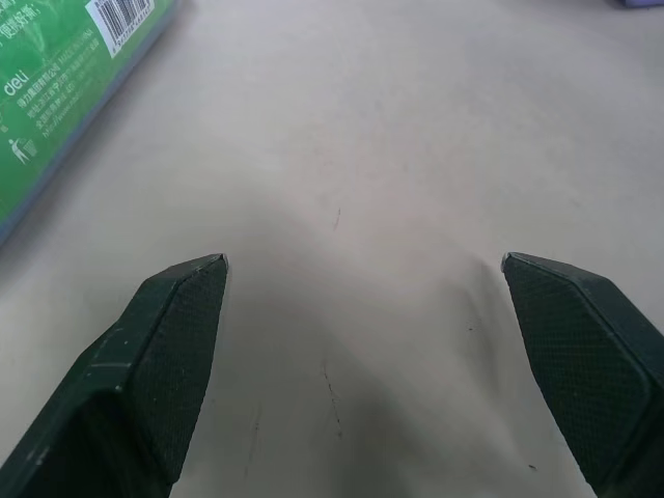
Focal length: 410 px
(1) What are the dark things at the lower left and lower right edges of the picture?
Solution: The gripper's two fingers
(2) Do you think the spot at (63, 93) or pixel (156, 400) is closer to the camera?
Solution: Pixel (156, 400).
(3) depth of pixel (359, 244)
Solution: 5 in.
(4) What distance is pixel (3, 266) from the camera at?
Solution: 4 in.
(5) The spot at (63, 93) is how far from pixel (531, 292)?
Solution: 5 in.
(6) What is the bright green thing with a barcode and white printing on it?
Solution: It is a packaged product with a green printed label, only partly in view.
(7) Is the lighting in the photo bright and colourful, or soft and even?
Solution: Soft and fairly even
